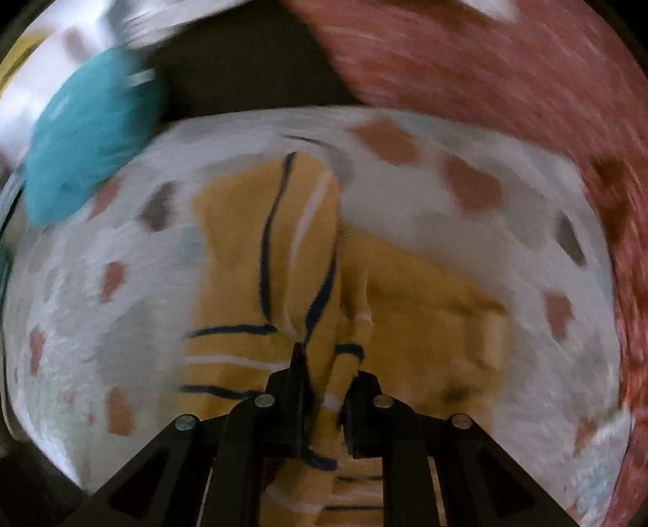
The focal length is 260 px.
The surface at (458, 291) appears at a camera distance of 0.196 metres.
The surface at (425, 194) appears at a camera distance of 0.266 metres.
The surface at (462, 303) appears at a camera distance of 0.197 metres.
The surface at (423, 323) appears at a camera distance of 0.199 metres.
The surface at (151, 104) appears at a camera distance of 0.298 metres.
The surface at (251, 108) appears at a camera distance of 0.370 metres.
